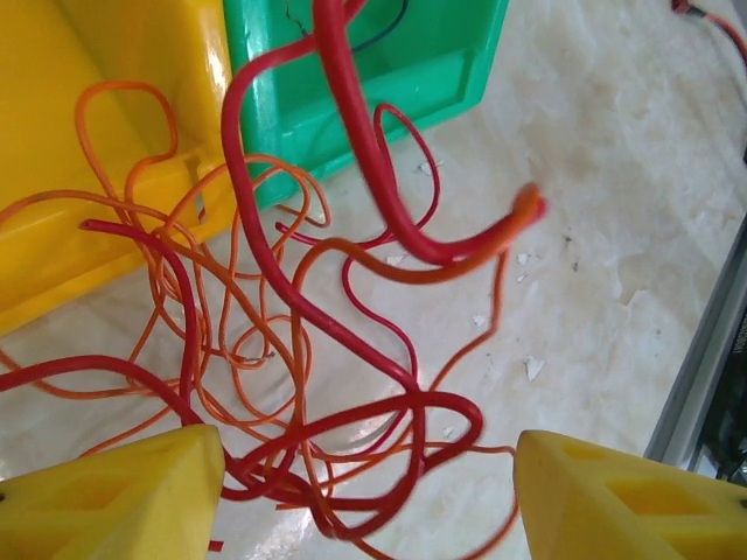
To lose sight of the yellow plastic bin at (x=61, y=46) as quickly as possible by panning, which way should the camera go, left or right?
right
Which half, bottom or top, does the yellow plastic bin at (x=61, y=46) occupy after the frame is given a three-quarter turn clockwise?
bottom
